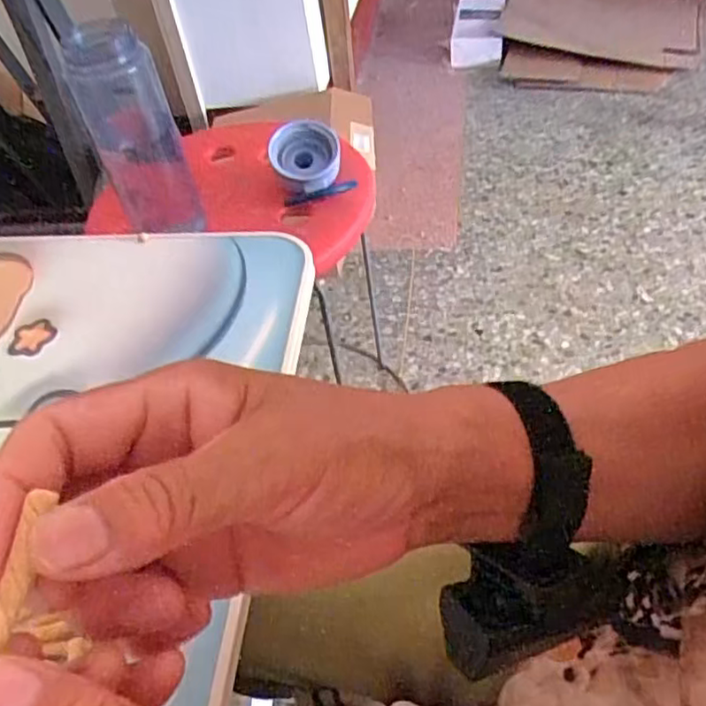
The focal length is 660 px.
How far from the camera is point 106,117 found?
22.02 inches

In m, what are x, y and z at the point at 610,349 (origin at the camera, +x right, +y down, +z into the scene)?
(0.397, -0.005, 1.019)

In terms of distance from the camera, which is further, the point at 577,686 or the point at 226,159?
the point at 226,159

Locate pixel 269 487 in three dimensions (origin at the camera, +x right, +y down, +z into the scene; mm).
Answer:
(-23, 36, 179)

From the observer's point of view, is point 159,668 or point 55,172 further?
point 55,172

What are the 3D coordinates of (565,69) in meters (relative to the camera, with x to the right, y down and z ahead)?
(0.423, -0.564, 1.311)

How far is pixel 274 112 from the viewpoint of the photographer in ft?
3.732

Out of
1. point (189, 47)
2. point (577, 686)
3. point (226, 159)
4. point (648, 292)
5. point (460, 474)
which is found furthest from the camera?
point (189, 47)

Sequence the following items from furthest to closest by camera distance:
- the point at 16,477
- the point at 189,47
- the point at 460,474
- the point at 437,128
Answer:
the point at 189,47 > the point at 437,128 > the point at 460,474 > the point at 16,477

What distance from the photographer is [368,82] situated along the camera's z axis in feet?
4.493

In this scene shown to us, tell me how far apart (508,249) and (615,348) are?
25.5 cm

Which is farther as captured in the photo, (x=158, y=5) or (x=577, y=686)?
(x=158, y=5)

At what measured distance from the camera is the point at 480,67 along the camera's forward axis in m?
1.335

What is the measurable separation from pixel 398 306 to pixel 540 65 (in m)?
0.608

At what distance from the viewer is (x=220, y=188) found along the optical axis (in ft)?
2.556

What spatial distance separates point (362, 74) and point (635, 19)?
58.0cm

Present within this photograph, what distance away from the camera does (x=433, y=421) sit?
22.6 centimetres

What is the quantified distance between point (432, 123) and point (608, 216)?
38.2cm

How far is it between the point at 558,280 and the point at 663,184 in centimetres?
30.0

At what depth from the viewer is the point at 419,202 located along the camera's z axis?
1219 mm

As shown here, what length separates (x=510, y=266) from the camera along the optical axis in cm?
112.3

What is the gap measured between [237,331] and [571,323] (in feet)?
2.351

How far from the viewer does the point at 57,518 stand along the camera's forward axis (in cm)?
15.9
